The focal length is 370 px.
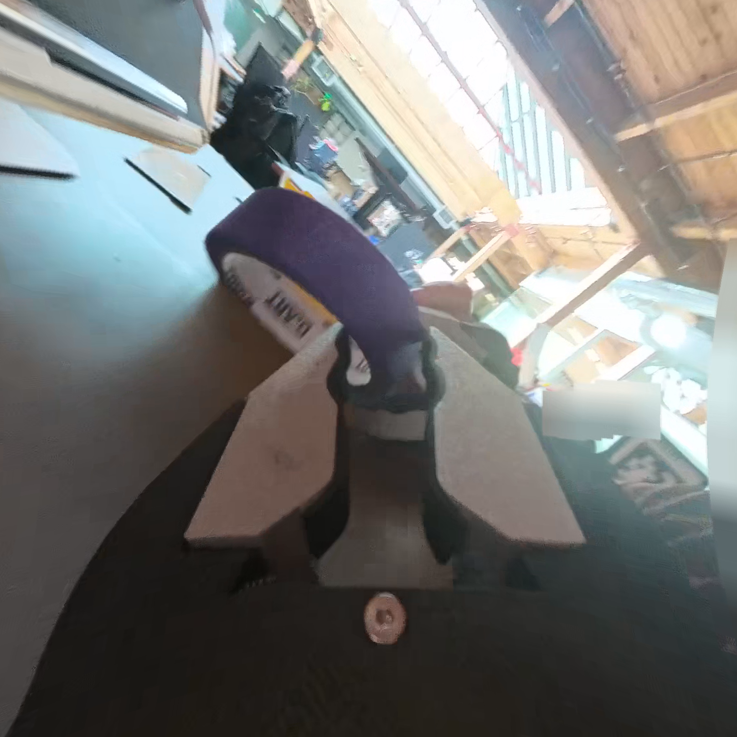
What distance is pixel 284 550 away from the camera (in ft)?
0.21

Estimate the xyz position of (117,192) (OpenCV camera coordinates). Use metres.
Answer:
(-0.213, -0.152, 0.323)

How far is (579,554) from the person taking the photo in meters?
0.06

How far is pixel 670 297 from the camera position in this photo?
368.1 cm

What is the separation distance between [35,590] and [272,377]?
101 millimetres

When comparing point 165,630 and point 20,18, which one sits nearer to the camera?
point 165,630

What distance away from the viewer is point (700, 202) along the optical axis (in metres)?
3.58

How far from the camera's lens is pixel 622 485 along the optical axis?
103.0 cm

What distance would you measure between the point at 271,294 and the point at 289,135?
2110 mm

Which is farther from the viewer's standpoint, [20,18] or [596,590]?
[20,18]

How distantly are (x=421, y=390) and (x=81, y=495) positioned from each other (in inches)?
5.48

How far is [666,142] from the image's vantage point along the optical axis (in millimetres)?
3373

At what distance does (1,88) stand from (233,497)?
18.9 cm

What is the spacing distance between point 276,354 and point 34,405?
19.4 cm

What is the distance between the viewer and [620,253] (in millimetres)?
4062

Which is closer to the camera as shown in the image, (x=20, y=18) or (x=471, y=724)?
(x=471, y=724)

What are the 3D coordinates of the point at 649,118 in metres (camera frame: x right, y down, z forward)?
(2.420, -2.161, 2.971)

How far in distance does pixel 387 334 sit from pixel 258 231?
0.05m

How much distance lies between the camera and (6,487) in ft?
0.43

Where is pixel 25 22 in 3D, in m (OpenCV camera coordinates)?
(-0.132, -0.134, 0.146)

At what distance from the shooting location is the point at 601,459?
1.06 m
